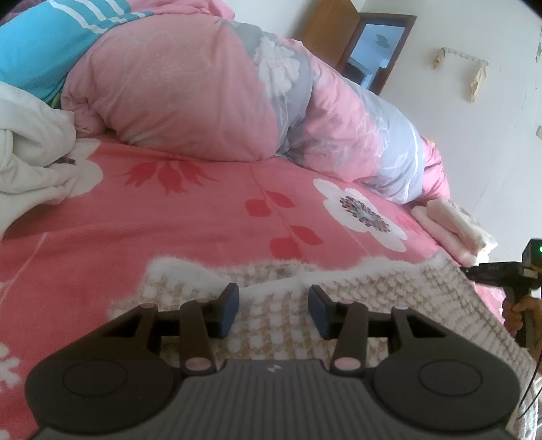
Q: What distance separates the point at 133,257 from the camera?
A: 18.7 cm.
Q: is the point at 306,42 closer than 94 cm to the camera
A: No.
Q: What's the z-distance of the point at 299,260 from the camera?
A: 29.0 cm.
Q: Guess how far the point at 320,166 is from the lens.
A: 59.2 cm.
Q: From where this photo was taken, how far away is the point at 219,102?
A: 34.6 cm.
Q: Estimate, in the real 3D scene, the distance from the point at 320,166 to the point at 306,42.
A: 215.0 cm.
